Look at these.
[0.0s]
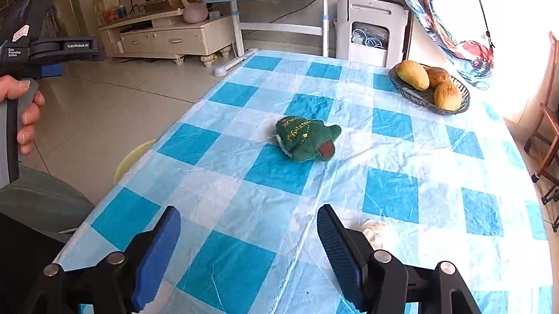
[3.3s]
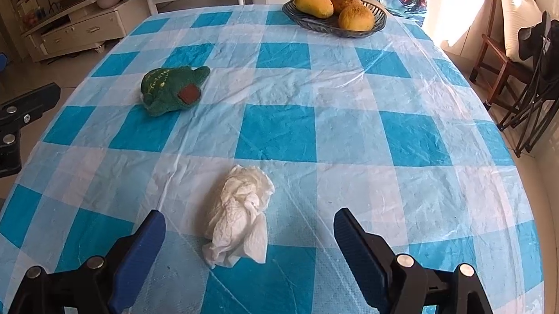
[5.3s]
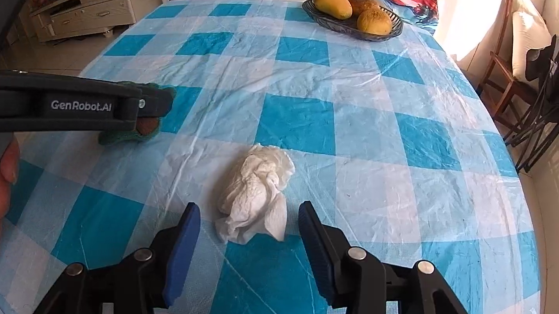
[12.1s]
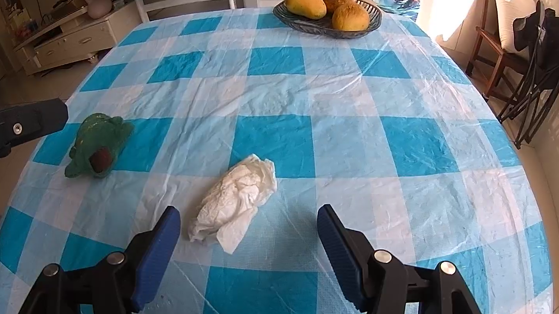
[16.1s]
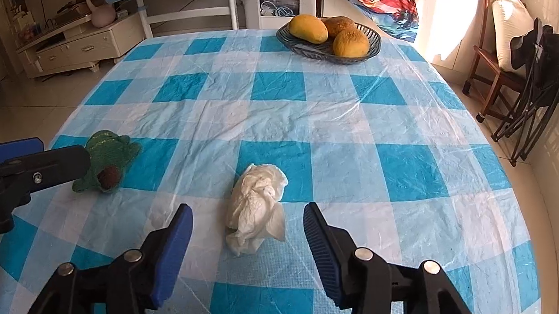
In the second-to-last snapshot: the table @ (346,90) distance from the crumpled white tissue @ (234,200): 13.6 centimetres
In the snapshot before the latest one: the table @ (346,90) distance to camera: 18.8 centimetres
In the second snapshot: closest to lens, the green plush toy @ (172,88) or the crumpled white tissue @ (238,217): the crumpled white tissue
